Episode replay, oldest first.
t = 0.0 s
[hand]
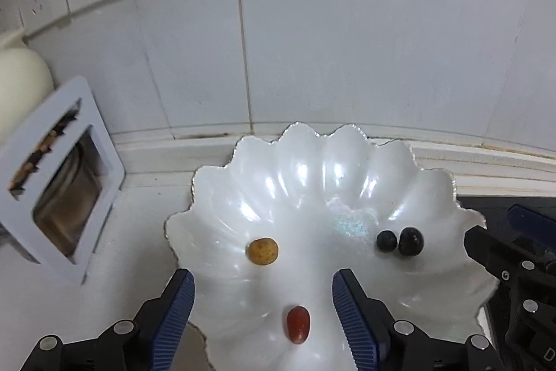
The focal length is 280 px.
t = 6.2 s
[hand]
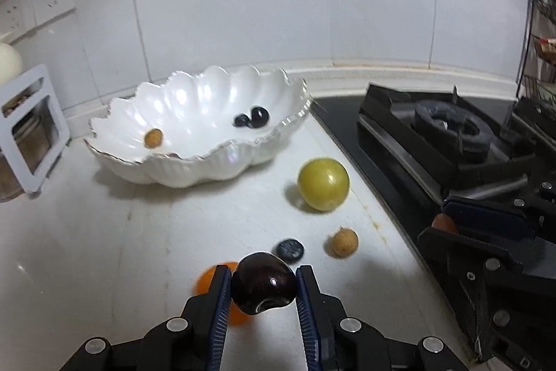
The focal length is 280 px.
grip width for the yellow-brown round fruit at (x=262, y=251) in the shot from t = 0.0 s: 30 millimetres
